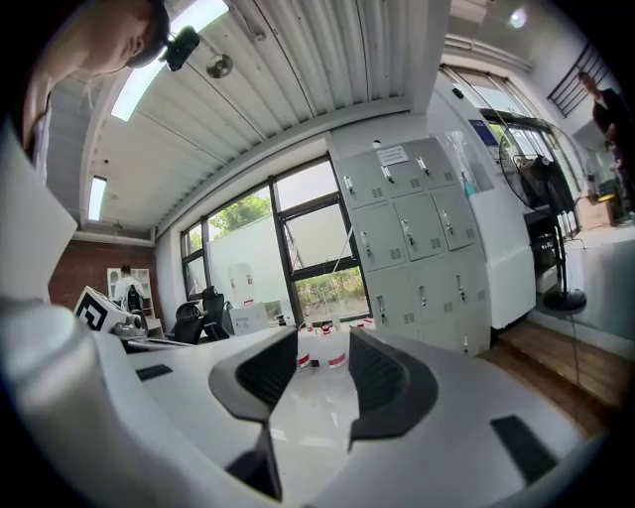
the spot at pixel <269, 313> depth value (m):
2.04
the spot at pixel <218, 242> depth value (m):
2.39
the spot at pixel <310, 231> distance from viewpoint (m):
1.93
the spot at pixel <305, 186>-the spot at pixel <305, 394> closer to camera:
spot at pixel <305, 394>
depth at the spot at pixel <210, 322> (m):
1.59
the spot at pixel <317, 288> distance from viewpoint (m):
1.85
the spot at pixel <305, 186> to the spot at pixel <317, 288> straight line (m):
1.40
